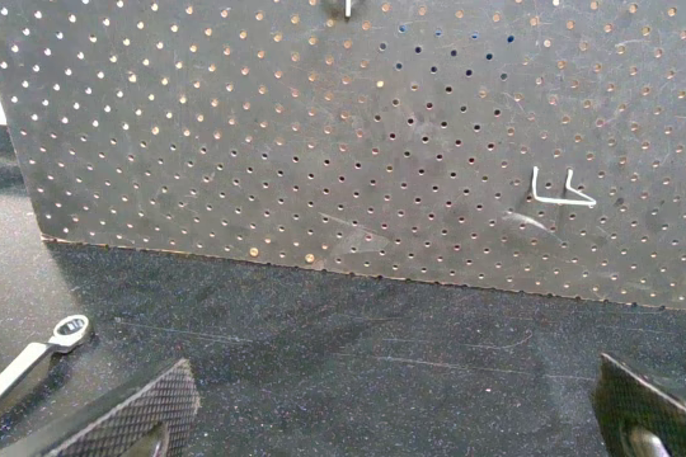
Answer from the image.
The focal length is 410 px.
(1) Were the photo printed and hung upside down on a wall, which of the hook near <588, 202> or the wrench near <71, 330> would be seen nearer the ceiling? Answer in JSON.
Solution: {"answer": "the wrench"}
(2) In a left-right mirrored copy of the photo, which side of the wrench near <71, 330> is the hook near <588, 202> on, left or right? Answer in JSON.
Solution: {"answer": "left"}
(3) If the hook near <588, 202> slides right in the image, does the sideways gap between it and the wrench near <71, 330> get smaller? Answer in JSON.
Solution: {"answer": "no"}
